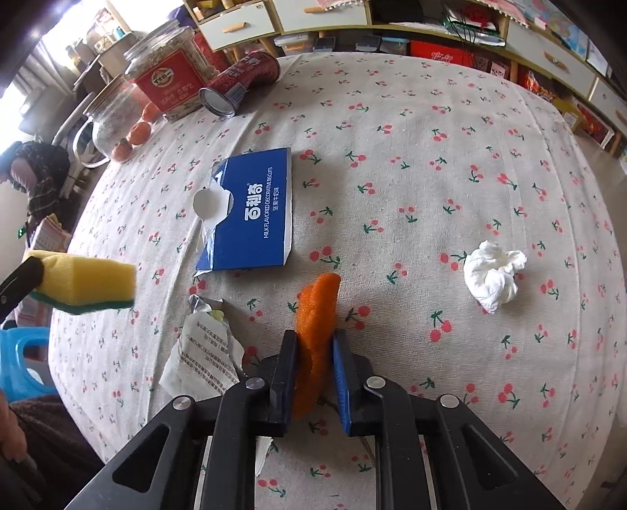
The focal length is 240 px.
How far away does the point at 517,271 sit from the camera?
0.11m

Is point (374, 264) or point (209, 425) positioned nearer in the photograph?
point (209, 425)

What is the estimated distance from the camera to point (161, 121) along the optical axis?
0.27 metres

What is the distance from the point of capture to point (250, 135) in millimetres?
191

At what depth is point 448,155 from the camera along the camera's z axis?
14.7 cm

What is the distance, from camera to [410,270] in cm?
13.1

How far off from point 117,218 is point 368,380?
0.31m

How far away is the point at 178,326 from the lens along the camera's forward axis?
15.0 centimetres

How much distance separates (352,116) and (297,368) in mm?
201

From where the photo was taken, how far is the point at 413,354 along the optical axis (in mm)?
117

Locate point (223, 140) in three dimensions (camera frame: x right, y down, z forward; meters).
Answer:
(-0.090, -0.133, 0.198)

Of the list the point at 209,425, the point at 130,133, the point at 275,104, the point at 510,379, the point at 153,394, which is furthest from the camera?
the point at 130,133

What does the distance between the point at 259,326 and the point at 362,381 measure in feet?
0.26

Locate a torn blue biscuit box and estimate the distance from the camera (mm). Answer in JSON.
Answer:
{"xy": [255, 214], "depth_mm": 142}

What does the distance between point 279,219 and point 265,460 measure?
0.486 ft

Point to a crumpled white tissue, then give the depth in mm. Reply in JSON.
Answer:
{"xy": [494, 277], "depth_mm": 102}

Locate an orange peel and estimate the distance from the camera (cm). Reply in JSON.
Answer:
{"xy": [318, 310], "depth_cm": 11.3}

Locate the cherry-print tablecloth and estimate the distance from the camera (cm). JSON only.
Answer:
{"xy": [431, 157], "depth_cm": 15.0}

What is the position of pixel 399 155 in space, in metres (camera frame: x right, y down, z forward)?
(0.063, -0.090, 0.156)

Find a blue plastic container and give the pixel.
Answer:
[20,365]

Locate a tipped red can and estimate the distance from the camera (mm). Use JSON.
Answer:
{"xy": [239, 82], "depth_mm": 174}

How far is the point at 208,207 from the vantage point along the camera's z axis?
0.554 ft

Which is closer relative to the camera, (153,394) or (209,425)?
(209,425)
